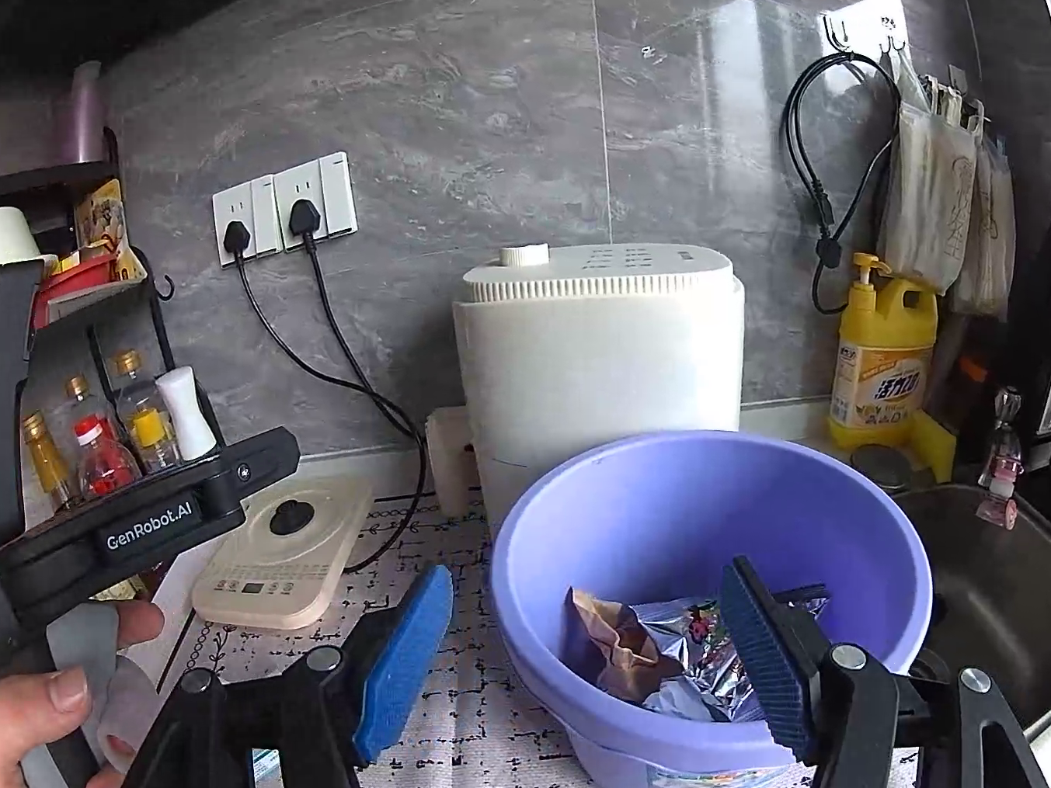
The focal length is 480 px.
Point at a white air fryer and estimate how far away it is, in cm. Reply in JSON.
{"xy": [581, 345], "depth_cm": 26.7}
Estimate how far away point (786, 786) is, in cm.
21.6
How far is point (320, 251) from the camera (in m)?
0.419
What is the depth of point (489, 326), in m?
0.275
